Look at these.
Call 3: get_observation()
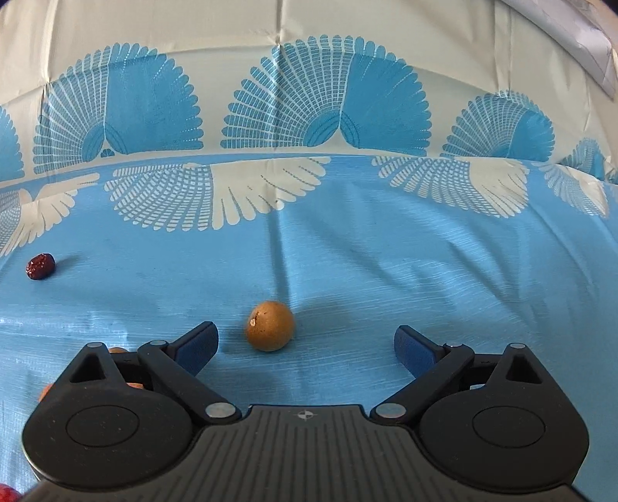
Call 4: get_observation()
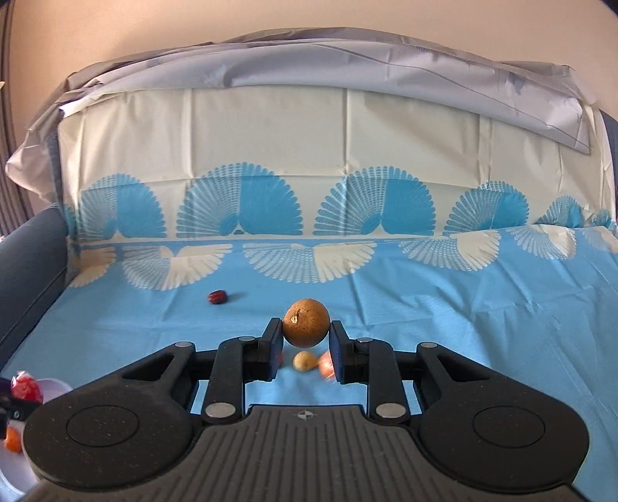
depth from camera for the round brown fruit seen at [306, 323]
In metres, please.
0.13 m.
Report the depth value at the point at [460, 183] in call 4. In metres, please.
0.57 m.
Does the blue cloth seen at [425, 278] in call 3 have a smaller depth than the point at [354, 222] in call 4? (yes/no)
Yes.
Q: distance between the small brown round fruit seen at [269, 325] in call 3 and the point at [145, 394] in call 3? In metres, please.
0.09 m.
